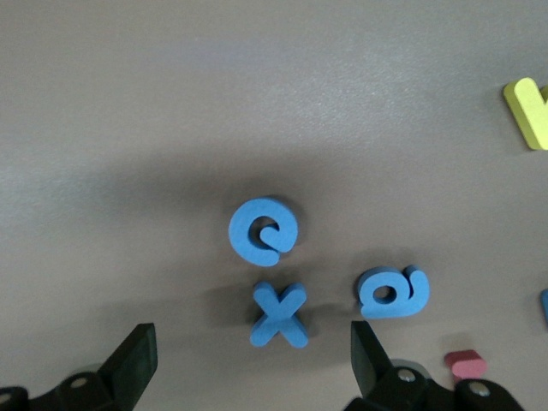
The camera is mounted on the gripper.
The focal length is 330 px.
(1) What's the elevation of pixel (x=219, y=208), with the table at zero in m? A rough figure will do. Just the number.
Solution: 0.00
